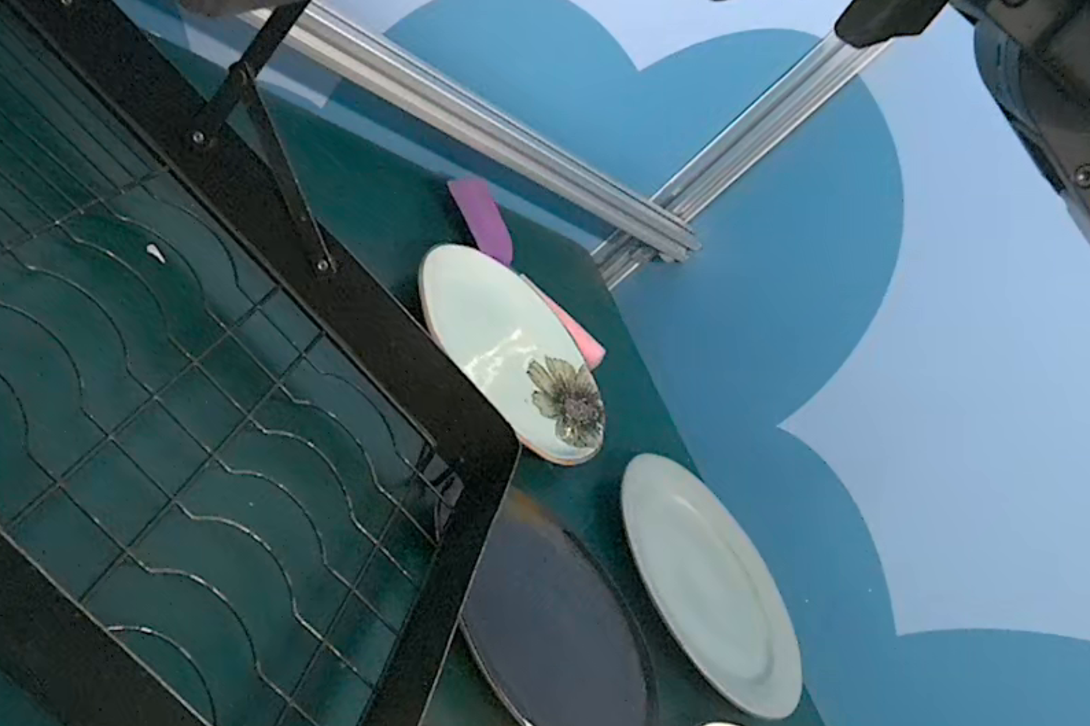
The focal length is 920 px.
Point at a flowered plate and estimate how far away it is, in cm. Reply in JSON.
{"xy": [499, 331], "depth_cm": 74.3}
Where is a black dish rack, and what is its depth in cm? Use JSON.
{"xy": [206, 566], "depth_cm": 41.5}
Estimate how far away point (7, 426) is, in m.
0.381
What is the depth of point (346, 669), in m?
0.439
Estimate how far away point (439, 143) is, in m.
0.806
